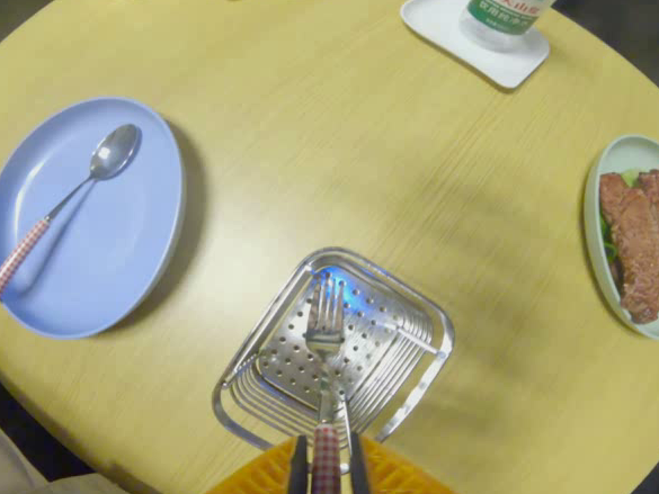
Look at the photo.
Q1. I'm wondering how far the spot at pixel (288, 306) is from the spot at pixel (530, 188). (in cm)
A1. About 22.3 centimetres apart.

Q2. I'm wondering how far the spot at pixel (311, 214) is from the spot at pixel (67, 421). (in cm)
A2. About 32.0 centimetres apart.

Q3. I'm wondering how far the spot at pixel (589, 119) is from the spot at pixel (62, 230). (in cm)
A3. About 50.7 centimetres apart.

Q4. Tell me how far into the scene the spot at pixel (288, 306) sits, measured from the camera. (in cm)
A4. Roughly 25.6 centimetres from the viewpoint.

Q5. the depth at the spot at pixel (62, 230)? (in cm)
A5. Roughly 26.2 centimetres from the viewpoint.

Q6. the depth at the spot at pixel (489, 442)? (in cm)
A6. Roughly 24.8 centimetres from the viewpoint.

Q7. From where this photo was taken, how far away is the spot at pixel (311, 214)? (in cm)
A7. The camera is 27.2 centimetres from the spot at pixel (311, 214).

